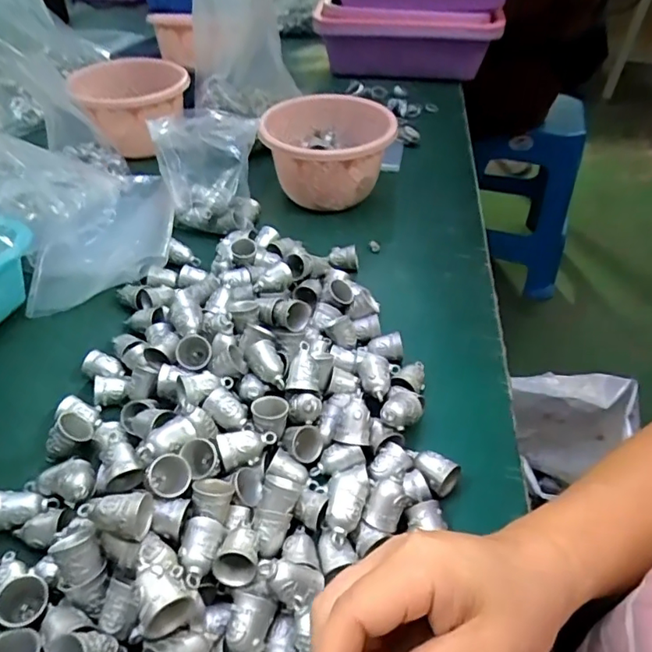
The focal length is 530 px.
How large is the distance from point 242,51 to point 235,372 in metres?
0.51

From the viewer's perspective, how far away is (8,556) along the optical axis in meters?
0.32

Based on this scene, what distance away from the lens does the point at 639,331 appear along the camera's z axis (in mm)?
1437

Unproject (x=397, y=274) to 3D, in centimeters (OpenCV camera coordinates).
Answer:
(7.2, -5.2, 53.2)

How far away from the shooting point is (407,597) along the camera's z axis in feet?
0.69

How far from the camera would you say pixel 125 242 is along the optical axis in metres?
0.58

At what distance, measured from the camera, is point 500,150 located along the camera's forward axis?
1197 mm

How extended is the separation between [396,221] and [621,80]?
55.38 inches

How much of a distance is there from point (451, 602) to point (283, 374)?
20.9cm

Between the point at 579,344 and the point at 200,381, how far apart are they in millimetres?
1337

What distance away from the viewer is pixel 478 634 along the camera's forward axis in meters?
0.21

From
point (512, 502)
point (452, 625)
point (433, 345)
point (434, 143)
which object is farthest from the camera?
point (434, 143)

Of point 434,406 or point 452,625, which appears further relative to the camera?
point 434,406

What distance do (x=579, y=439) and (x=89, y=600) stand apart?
2.423 ft

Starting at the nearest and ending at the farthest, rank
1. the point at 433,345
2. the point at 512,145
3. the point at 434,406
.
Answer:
1. the point at 434,406
2. the point at 433,345
3. the point at 512,145

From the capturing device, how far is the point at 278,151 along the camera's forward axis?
0.57 meters

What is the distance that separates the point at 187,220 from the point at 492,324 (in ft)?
1.12

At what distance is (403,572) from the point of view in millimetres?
217

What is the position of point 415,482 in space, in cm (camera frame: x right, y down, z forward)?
(5.8, 10.2, 34.7)

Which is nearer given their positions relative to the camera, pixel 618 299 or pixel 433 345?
pixel 433 345

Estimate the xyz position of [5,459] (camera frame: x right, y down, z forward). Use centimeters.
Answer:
(-23.2, 9.7, 38.2)

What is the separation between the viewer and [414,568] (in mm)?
217

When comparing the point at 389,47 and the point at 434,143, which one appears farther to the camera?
the point at 389,47
